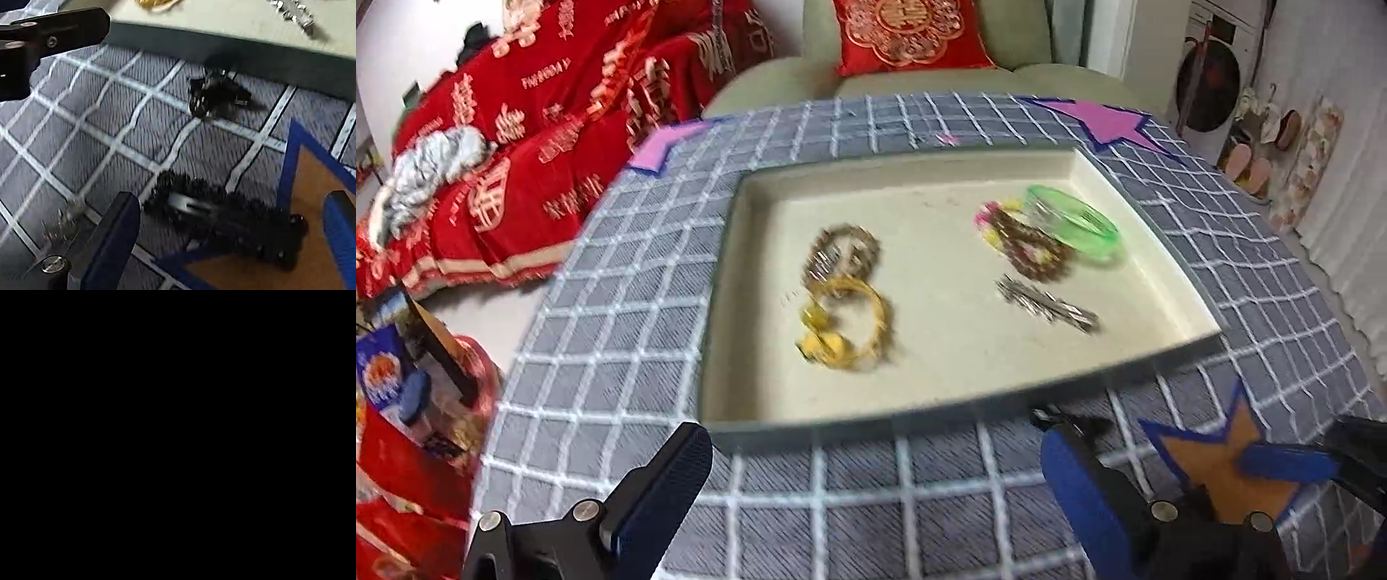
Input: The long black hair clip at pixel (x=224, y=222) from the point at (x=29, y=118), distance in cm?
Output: 18.6 cm.
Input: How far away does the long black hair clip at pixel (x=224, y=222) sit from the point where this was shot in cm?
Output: 15.3 cm.
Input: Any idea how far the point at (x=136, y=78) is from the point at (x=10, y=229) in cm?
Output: 14.0 cm.
